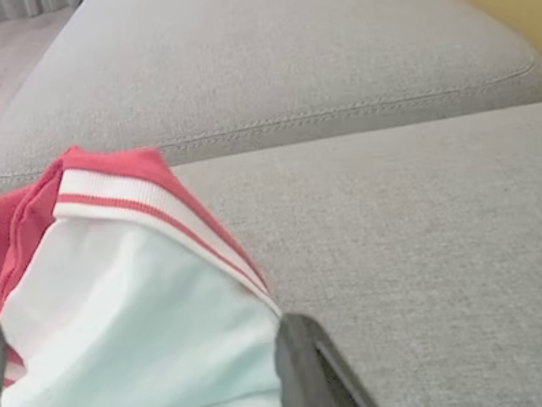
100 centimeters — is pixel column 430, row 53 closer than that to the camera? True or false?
True.
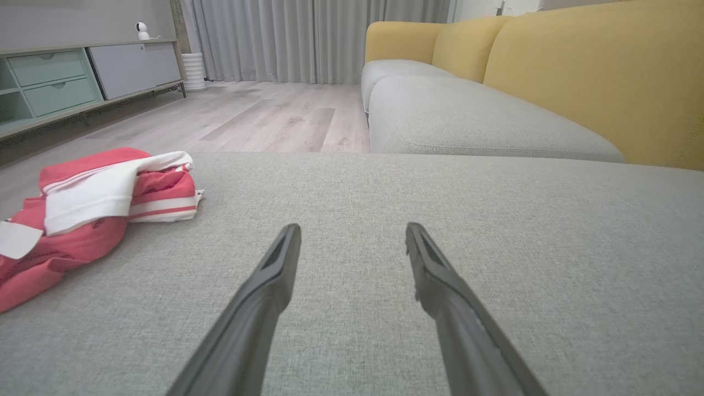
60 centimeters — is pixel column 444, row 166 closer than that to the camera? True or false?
True.
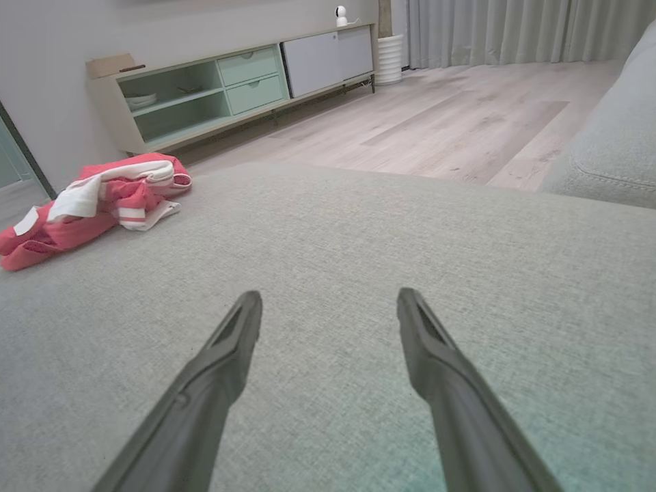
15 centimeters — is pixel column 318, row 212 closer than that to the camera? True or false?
False.
